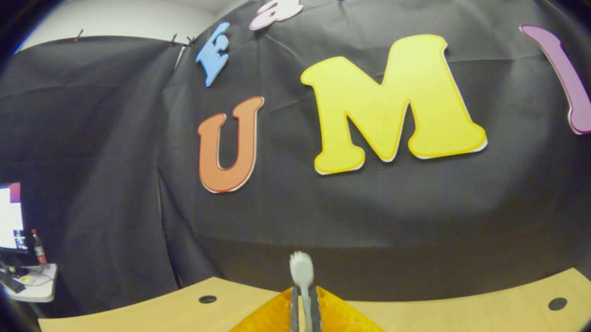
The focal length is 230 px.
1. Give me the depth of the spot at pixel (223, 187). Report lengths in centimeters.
About 67.2 cm from the camera.
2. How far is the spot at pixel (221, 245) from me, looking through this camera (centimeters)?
About 65.2 cm.
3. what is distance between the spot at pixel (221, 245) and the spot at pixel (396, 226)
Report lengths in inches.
Straight line: 21.1 in.
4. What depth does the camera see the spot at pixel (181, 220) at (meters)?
0.782 m or so.
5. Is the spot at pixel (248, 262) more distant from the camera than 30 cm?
Yep.
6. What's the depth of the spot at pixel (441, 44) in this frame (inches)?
It's 13.5 in away.
